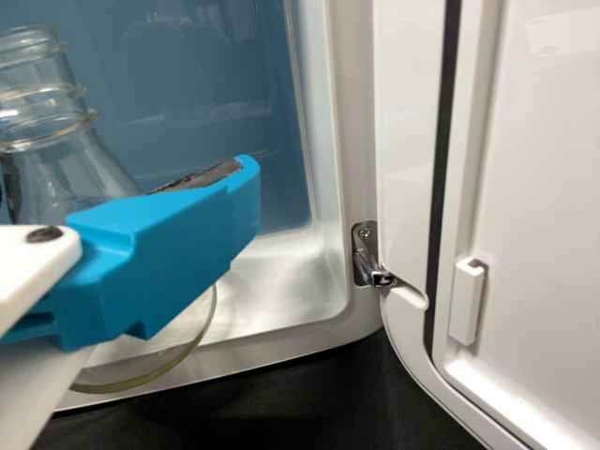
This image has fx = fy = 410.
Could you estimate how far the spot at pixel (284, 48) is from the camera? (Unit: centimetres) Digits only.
21.9
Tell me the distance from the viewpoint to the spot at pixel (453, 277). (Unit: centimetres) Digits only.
14.0
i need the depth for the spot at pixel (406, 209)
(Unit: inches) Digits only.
5.8
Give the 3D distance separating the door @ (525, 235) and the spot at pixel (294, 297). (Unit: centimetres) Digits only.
12.6
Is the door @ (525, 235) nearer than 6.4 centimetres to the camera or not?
No
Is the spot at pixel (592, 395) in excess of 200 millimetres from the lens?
No
